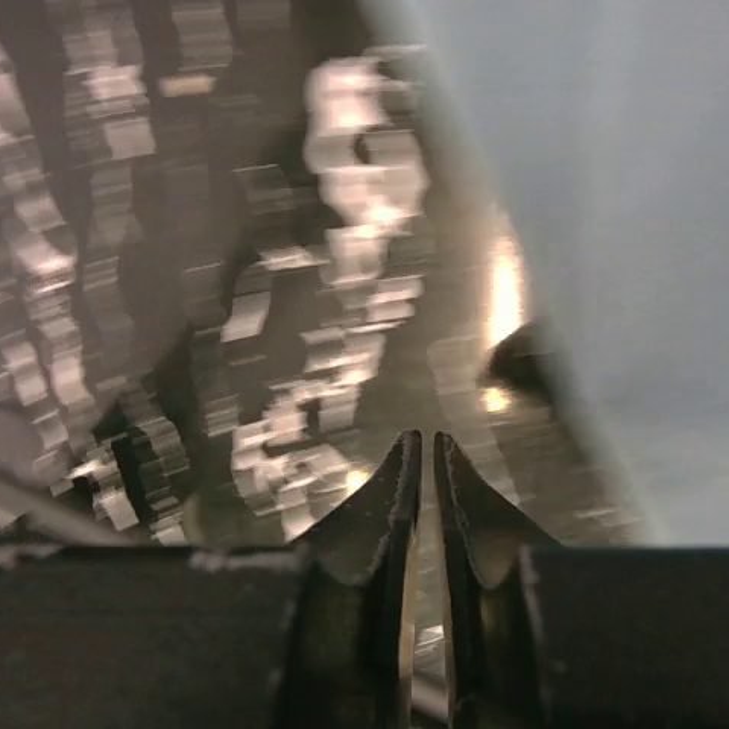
**Looking at this frame, should the TCP go left to align with the cloth at <700, 228>? Yes or no?**
no

**Compute the distance along the gripper's forward axis from the finger tips to the cloth at <700, 228>. [cm] Leave out the unit.**
2.2

